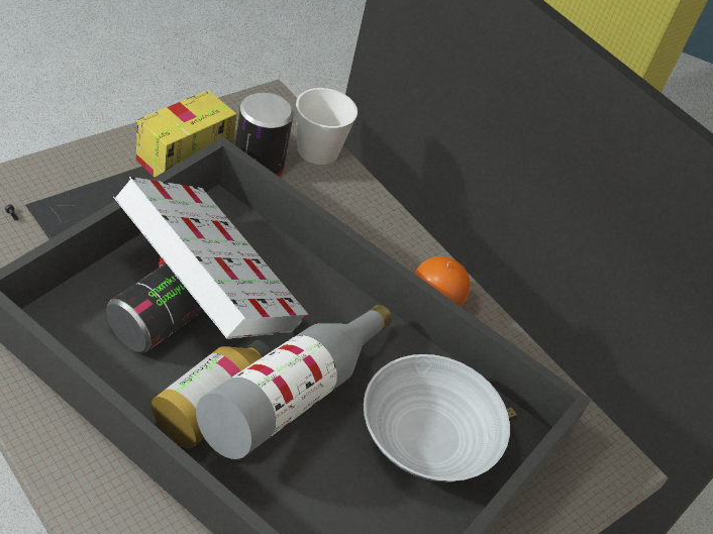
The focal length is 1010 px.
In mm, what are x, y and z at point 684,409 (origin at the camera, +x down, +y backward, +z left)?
(196, -1397, -451)

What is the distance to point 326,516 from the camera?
1106 millimetres

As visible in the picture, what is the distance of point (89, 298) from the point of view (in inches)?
49.08

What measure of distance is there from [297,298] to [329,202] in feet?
0.638

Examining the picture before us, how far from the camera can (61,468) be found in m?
1.089

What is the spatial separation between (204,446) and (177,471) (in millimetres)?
89

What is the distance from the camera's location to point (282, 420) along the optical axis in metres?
1.073

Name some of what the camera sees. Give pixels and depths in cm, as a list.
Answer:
- box (182, 131): 137.1 cm
- can (265, 129): 137.0 cm
- cup (324, 112): 150.9 cm
- book (211, 258): 117.4 cm

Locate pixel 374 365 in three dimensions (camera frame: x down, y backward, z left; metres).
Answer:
(0.123, -1.258, -0.022)

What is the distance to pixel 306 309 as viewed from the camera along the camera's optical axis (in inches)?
51.16

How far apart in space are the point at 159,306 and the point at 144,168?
1.033ft

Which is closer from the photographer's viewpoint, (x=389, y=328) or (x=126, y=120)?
(x=389, y=328)

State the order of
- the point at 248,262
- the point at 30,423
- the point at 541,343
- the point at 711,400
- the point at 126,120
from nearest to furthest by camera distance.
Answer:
1. the point at 30,423
2. the point at 248,262
3. the point at 711,400
4. the point at 541,343
5. the point at 126,120

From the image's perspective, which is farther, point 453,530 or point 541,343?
point 541,343

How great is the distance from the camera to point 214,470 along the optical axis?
3.668ft

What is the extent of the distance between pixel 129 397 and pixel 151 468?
10.8 centimetres

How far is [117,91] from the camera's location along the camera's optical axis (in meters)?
2.631

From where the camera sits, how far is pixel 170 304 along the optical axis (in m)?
1.180
